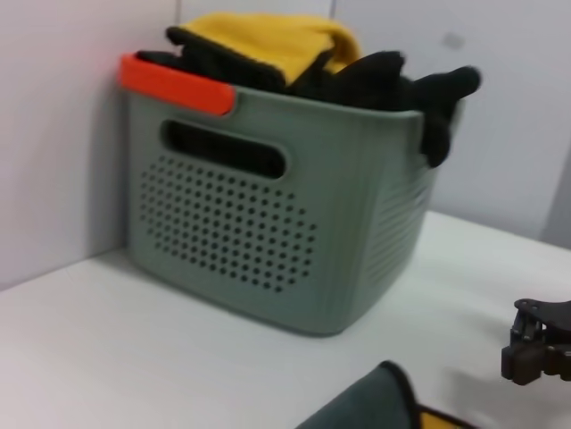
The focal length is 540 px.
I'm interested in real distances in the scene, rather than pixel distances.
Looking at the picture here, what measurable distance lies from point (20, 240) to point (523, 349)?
0.388 metres

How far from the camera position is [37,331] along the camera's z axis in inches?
15.85

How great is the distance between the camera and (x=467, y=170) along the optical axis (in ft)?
2.819

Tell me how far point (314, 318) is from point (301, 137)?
0.152 m

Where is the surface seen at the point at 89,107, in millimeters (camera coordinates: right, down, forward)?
(-162, -94, 466)

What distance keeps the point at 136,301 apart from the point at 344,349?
7.07 inches

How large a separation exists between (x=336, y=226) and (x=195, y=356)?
14.3 centimetres

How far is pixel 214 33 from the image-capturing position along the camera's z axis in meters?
0.449

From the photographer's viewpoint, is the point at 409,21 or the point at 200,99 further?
the point at 409,21

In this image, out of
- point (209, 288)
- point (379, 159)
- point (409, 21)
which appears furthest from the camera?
point (409, 21)

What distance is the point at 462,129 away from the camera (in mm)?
845

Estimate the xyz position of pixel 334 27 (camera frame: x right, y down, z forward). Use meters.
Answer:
(0.052, -0.182, 0.522)

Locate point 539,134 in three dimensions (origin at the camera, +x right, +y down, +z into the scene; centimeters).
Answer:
(38.1, -12.3, 80.7)

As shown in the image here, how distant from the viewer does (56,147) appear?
0.447m

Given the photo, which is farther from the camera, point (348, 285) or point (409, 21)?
point (409, 21)

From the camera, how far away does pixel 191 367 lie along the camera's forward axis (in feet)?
1.283

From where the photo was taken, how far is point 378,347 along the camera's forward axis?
461 millimetres

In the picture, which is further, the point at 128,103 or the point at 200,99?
the point at 128,103

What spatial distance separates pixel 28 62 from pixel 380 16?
1.943ft

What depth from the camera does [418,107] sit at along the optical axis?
450 mm

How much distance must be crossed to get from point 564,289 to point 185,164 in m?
0.490

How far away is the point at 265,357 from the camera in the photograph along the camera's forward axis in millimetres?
418

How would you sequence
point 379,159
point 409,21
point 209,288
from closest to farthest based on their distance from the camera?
point 379,159
point 209,288
point 409,21
